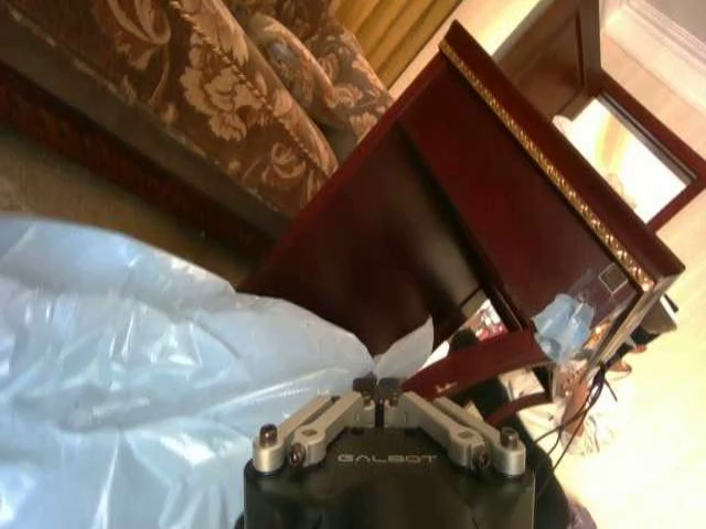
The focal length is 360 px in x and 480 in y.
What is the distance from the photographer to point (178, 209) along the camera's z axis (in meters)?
0.99

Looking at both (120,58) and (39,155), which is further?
(39,155)

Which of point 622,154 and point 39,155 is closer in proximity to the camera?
point 39,155

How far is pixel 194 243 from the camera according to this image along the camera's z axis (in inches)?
44.18

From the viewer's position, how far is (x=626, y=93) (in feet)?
8.73

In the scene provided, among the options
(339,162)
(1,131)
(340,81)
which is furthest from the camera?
(340,81)

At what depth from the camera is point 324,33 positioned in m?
1.60

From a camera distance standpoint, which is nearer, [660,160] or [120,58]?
[120,58]

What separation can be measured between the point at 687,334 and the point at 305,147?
8.444ft

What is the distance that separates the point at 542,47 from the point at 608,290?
230.1 centimetres

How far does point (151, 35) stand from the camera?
671mm

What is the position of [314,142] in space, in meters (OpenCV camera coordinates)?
(-0.133, -0.293, 1.111)

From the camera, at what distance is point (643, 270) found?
46.8 cm

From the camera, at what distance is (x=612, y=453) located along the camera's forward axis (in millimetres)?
2286

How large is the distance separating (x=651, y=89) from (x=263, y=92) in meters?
2.99

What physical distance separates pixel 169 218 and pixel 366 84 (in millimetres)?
863

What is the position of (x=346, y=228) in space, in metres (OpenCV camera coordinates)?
(-0.024, -0.066, 0.788)

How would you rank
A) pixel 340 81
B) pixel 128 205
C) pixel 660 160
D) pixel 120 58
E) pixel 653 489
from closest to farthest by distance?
pixel 120 58 < pixel 128 205 < pixel 340 81 < pixel 653 489 < pixel 660 160

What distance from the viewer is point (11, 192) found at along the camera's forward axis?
28.66 inches

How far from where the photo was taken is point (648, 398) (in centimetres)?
226.3

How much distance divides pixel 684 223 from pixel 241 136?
285.1 cm

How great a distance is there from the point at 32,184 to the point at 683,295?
10.390 ft

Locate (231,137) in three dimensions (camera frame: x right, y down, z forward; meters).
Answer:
(-0.306, -0.238, 0.865)
